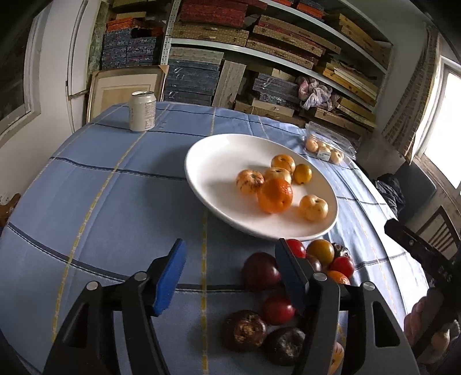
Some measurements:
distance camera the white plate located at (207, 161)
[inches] 11 in
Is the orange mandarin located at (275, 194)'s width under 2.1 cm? nope
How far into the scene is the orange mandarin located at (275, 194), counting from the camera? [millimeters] 215 mm
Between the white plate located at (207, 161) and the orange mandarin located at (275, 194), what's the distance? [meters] 0.13 m
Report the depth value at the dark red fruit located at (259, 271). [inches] 6 in
